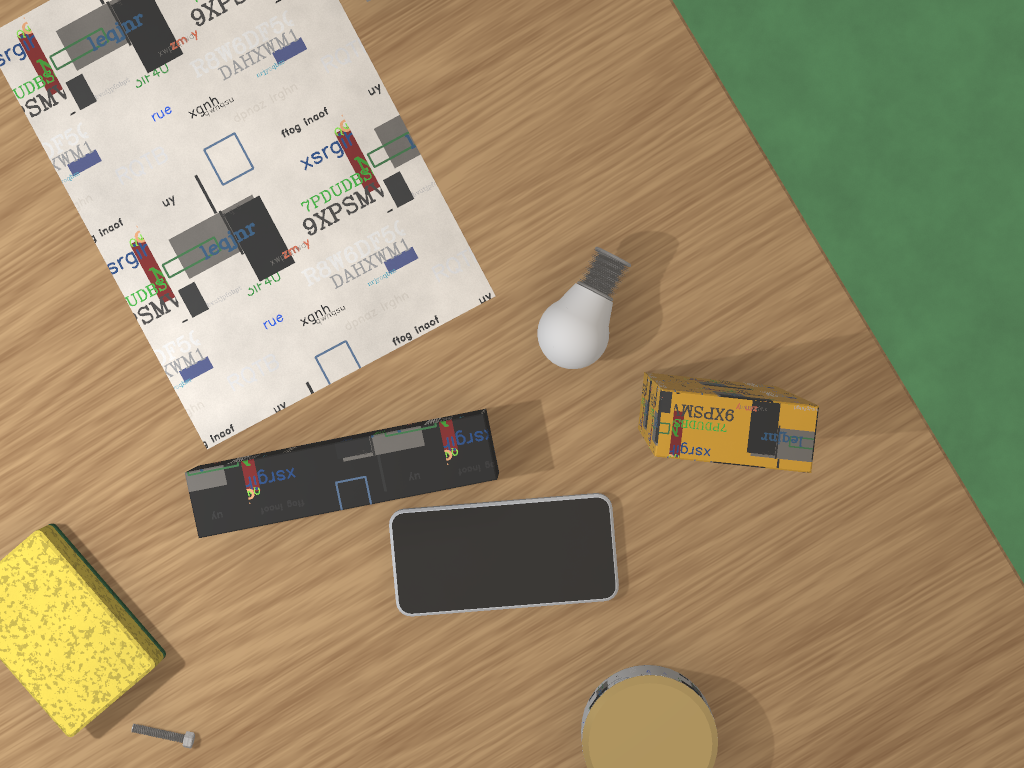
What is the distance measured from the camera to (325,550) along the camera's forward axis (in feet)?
3.323

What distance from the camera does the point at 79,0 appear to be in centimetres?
99.4

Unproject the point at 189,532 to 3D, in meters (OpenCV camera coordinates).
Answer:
(-0.208, 0.096, 1.014)

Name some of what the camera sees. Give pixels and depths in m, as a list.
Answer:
- phone (504, 554): 1.002 m

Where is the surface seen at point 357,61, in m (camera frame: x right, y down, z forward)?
(-0.097, -0.203, 0.992)

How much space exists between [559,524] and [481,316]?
141 mm

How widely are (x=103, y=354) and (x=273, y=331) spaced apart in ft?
0.363

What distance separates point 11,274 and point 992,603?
661 millimetres

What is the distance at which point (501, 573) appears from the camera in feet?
3.290

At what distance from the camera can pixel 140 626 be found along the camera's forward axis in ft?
3.325

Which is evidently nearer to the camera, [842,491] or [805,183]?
[842,491]

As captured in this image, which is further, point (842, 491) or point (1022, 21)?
point (1022, 21)

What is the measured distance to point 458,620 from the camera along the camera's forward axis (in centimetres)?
101.4

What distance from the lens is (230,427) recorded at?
1009 mm

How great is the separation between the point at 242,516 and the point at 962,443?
3.020 feet

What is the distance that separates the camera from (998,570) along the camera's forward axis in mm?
1003

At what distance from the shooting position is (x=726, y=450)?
0.839m
